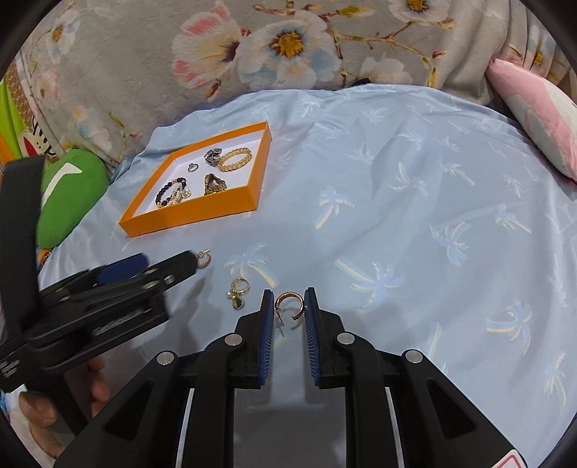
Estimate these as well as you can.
So how far is point x=267, y=66 from point x=272, y=146? Measure in centimeters.
=> around 23.1 cm
Point x=272, y=146 closer than point x=433, y=274? (yes/no)
=> no
Estimate the camera's range to point x=267, y=66. Measure in centimeters.
=> around 36.7 cm
Guess how far point x=471, y=316 is from the lens. Measure in centimeters.
=> around 10.6 cm
